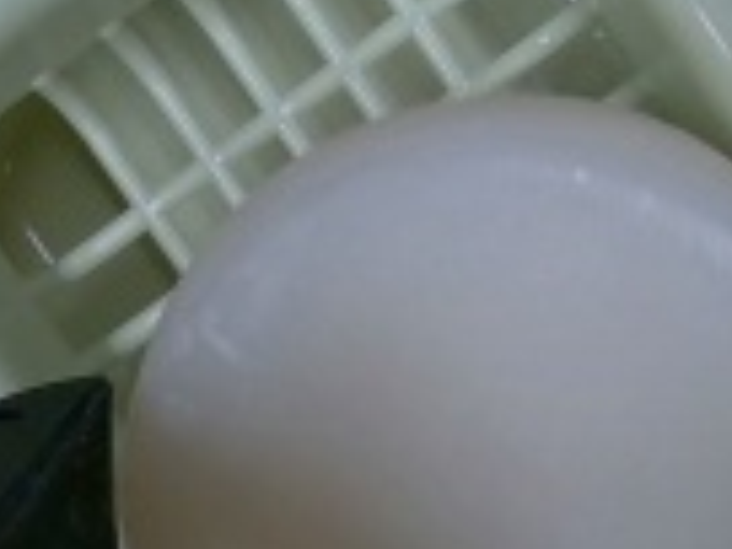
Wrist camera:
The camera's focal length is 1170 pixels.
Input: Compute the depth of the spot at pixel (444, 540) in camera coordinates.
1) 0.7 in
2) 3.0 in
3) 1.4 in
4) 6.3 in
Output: 2
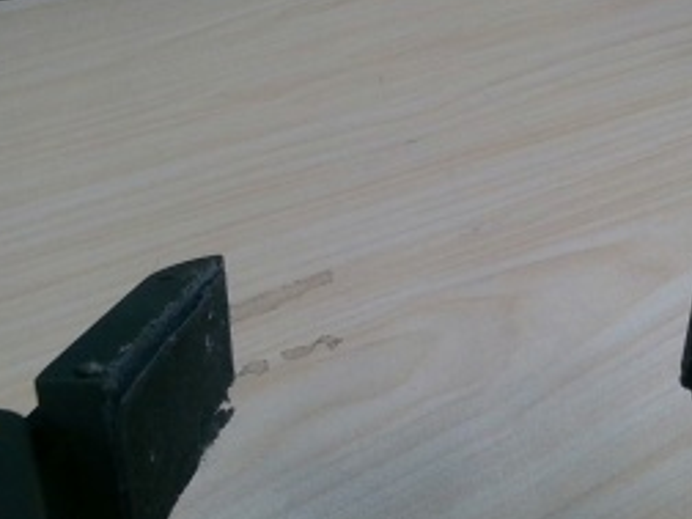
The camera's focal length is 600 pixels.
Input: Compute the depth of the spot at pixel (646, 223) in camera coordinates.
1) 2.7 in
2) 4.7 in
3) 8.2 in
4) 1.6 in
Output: 3
